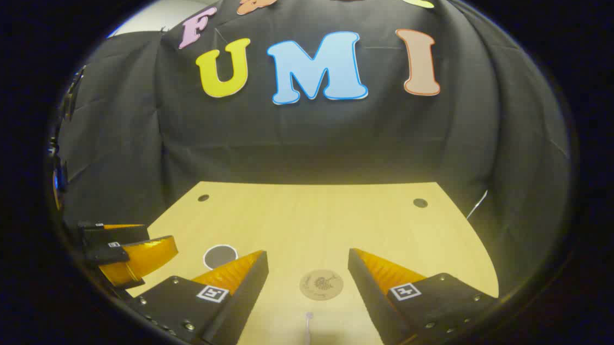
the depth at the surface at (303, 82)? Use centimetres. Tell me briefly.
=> 56.9 cm or so.
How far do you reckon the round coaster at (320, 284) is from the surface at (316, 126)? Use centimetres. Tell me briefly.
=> Around 57.3 cm.
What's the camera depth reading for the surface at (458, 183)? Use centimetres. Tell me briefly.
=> Somewhere near 57.4 cm.
